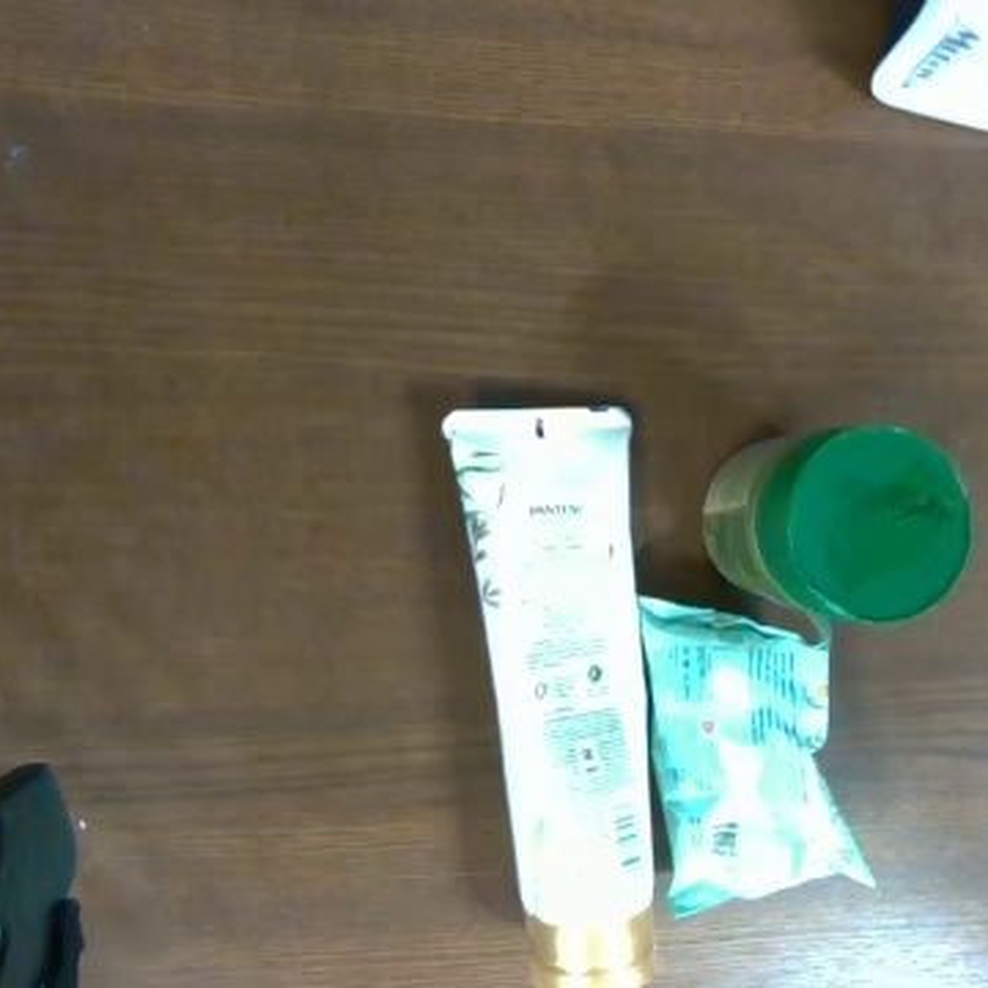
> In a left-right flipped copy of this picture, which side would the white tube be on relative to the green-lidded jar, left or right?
right
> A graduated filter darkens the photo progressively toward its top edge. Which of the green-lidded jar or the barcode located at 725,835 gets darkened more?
the green-lidded jar
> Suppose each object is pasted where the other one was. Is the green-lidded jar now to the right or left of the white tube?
left
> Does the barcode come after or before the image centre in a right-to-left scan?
before
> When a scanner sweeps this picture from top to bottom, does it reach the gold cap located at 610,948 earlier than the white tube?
no
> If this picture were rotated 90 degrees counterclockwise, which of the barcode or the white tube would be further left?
the white tube
